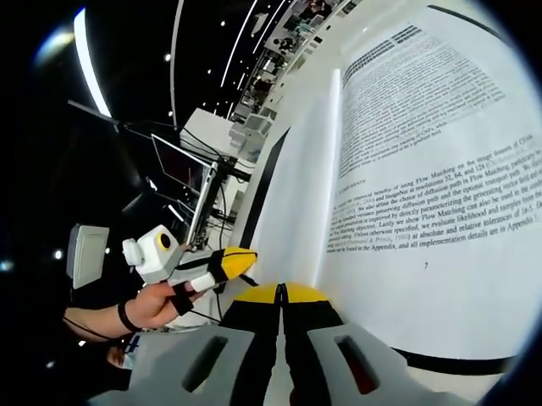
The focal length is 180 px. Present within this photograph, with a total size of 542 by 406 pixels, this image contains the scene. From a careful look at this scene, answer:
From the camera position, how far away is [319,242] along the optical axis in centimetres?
12.2

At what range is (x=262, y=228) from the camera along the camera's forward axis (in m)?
0.260

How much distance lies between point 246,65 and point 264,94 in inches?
61.69

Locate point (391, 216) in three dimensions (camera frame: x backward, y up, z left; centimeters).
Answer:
(-7.1, -0.5, -5.3)

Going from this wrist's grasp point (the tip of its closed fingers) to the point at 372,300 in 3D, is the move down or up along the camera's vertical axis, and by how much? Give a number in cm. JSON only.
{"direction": "up", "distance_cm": 1.9}

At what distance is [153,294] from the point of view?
191 millimetres

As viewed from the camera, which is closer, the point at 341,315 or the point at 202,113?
the point at 341,315

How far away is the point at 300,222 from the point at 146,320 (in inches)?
11.18

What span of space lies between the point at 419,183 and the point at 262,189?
1.079 feet

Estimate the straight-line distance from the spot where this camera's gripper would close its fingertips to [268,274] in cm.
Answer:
5.8

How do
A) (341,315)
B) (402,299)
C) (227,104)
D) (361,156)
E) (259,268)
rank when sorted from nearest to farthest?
(402,299) < (341,315) < (361,156) < (259,268) < (227,104)

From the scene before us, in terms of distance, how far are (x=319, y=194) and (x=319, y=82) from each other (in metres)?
0.313

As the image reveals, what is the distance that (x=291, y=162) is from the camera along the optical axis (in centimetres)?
24.8

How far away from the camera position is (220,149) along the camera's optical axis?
408.8 centimetres

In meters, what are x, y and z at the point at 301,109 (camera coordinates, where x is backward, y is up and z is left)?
(-0.357, 0.218, -0.051)

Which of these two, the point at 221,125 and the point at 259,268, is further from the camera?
the point at 221,125

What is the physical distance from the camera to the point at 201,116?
4134mm

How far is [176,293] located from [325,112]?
0.311 meters

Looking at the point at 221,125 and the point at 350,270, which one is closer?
the point at 350,270

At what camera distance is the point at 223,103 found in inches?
187.28

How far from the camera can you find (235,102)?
4884 mm

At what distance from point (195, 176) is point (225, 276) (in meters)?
0.508

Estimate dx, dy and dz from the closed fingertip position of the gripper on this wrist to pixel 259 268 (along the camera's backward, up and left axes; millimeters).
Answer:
(-86, -15, 27)

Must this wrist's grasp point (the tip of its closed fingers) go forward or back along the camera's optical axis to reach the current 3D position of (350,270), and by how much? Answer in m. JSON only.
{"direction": "back", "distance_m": 0.040}

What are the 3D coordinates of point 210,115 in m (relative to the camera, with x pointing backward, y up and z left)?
(-4.210, 2.509, 1.861)

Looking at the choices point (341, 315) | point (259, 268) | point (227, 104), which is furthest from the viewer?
point (227, 104)

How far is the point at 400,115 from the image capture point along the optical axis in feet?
0.265
